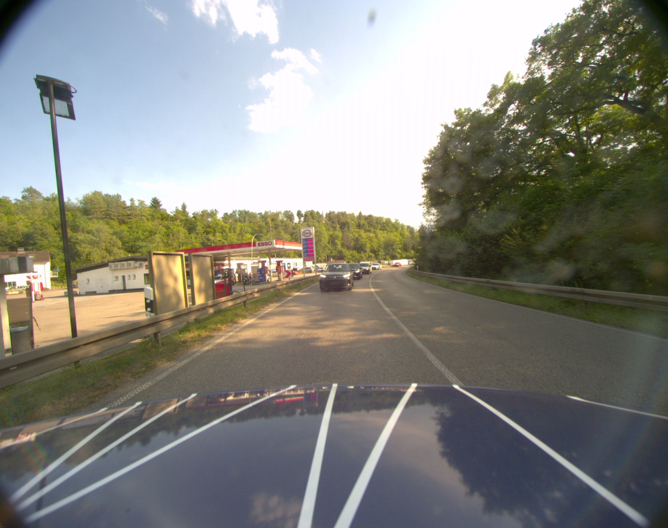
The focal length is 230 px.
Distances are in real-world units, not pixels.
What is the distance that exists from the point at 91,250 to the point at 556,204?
89.6 meters

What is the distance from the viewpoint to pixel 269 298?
12.7 meters

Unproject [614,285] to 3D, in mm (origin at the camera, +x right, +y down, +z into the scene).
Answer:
(9023, 616, 7597)

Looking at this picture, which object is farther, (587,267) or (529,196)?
(529,196)

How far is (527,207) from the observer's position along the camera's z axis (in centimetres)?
1617

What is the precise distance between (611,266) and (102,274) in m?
49.6

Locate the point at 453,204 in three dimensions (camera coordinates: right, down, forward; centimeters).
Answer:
(1330, -694, 2638)

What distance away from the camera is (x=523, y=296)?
9.68m

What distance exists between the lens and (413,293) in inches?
488

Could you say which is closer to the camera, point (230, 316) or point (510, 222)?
point (230, 316)

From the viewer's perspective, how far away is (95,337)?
8327 mm

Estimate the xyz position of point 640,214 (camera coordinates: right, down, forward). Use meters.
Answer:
(8.55, -1.46, 6.57)

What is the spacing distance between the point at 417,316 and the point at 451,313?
1320 mm

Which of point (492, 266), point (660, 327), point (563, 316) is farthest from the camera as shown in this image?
point (492, 266)

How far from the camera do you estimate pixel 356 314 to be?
764 cm

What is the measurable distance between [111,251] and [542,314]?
88.9 metres

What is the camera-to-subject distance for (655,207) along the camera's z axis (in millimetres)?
6591

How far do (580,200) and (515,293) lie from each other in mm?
10372

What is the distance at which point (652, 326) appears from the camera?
4.88 meters

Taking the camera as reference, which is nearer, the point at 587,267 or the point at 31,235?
the point at 587,267

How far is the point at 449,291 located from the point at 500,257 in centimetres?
387

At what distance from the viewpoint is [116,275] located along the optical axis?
32.9 m

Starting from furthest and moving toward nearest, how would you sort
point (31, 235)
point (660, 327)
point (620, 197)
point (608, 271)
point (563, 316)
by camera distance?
1. point (31, 235)
2. point (608, 271)
3. point (620, 197)
4. point (563, 316)
5. point (660, 327)
